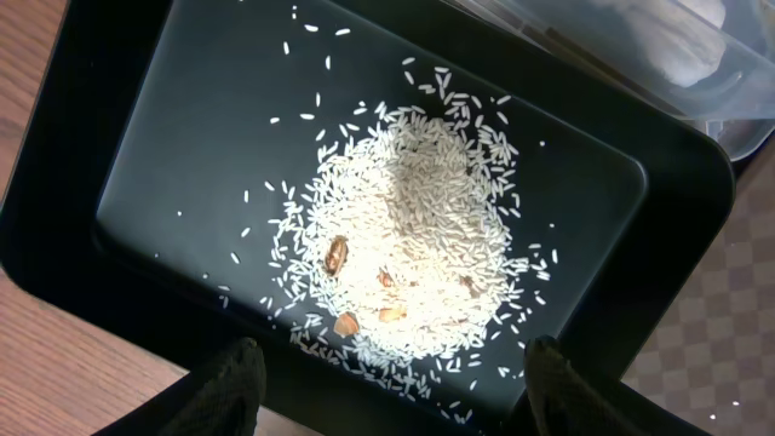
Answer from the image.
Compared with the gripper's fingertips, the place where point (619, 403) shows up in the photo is lower.
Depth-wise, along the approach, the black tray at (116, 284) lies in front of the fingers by 95mm.
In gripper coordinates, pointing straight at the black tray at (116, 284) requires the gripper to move down.
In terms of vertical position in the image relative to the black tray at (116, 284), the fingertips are further down.
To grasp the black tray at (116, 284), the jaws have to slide left.
